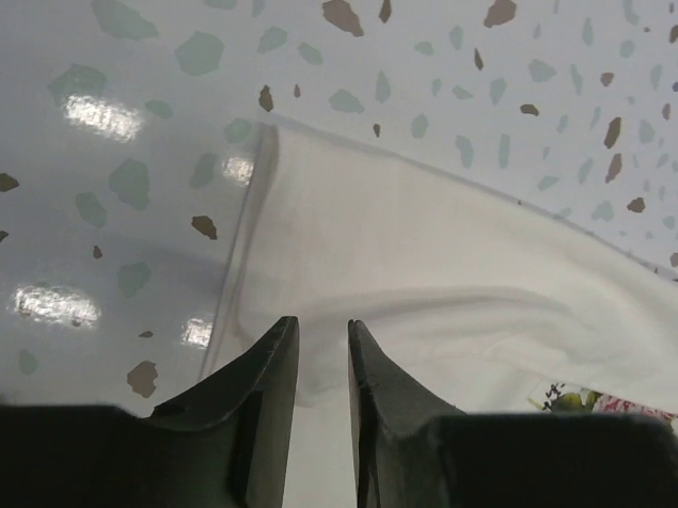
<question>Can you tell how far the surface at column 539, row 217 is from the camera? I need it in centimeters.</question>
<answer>Close to 25.3 cm.</answer>
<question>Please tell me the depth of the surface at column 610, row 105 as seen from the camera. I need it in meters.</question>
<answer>It's 0.258 m away.</answer>
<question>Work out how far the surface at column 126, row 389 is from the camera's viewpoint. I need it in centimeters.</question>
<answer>Around 17.9 cm.</answer>
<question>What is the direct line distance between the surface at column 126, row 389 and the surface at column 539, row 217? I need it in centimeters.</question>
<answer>I'd say 24.1 cm.</answer>
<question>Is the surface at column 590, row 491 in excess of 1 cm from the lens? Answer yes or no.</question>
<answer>Yes.</answer>
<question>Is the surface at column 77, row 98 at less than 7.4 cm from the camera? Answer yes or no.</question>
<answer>No.</answer>
